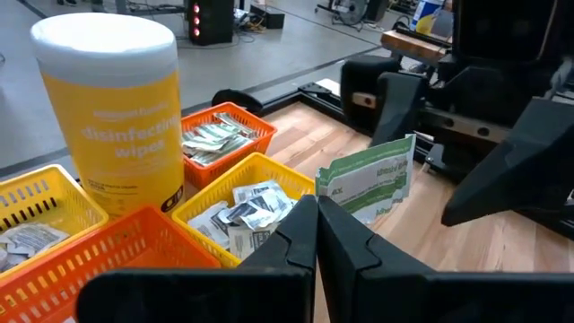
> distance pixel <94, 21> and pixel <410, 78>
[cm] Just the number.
26.3
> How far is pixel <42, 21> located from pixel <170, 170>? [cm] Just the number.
16.2
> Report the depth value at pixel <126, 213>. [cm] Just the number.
30.6
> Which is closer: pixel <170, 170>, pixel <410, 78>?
pixel <410, 78>
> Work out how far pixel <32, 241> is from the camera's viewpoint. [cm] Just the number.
29.7
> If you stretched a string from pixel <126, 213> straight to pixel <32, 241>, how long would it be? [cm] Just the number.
9.7
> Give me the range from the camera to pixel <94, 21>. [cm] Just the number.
24.9
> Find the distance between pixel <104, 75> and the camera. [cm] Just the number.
21.9
